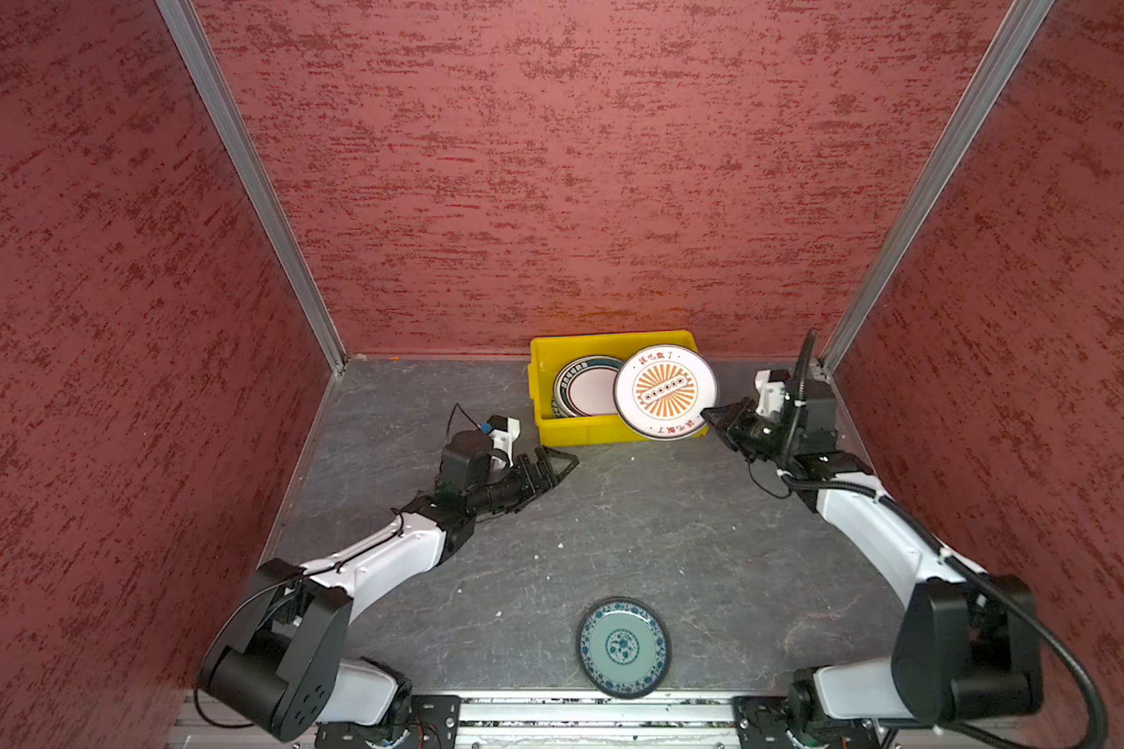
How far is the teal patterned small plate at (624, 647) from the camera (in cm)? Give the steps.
Edges: (578, 647), (671, 647)
Real size ≈ 14.7 cm
Size in pixels = 671 - 578 = 93 px
Focal length ≈ 510 px
Distance from the camera = focal length · real size / size in pixels = 510 · 14.7 / 93 = 80.6 cm
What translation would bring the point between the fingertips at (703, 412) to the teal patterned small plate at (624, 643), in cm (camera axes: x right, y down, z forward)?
-14.0, 37.1, -4.7
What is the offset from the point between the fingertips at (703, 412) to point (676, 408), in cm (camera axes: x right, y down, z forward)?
-4.1, -0.7, 2.0
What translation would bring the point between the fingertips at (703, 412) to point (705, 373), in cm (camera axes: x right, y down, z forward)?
1.1, -6.9, 3.2
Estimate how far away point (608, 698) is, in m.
0.780
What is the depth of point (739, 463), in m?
1.069
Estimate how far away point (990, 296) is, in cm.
82.2
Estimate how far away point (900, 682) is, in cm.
48.5
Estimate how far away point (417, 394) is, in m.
1.182
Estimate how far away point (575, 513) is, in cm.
98.4
